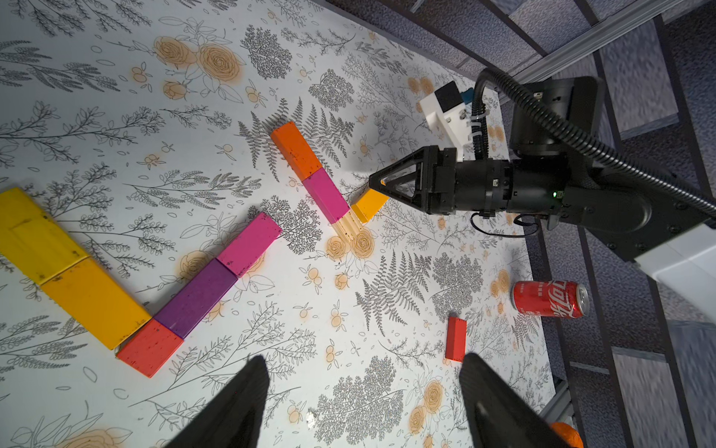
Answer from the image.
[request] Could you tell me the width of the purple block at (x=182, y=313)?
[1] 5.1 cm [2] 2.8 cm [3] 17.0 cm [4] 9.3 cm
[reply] [2] 2.8 cm
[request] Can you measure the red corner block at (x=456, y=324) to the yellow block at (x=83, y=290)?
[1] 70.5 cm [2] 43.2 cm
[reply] [2] 43.2 cm
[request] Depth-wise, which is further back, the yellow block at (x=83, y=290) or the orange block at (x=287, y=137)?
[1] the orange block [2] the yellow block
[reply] [1] the orange block
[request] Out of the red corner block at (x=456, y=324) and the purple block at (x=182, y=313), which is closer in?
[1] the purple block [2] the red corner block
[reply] [1] the purple block
